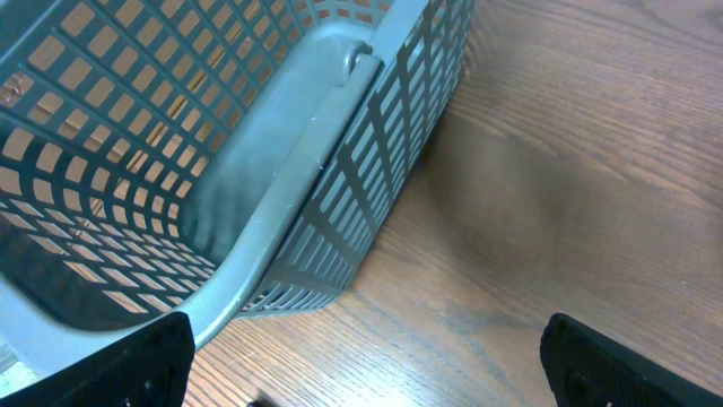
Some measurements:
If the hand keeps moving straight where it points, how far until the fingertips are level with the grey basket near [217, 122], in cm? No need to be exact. About 37 cm.
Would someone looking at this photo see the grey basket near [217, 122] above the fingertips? Yes.
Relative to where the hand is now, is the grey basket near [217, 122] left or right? Should be left.
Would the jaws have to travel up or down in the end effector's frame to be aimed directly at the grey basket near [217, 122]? The gripper should go down.
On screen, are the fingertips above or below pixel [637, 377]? In the picture, the fingertips are above pixel [637, 377].
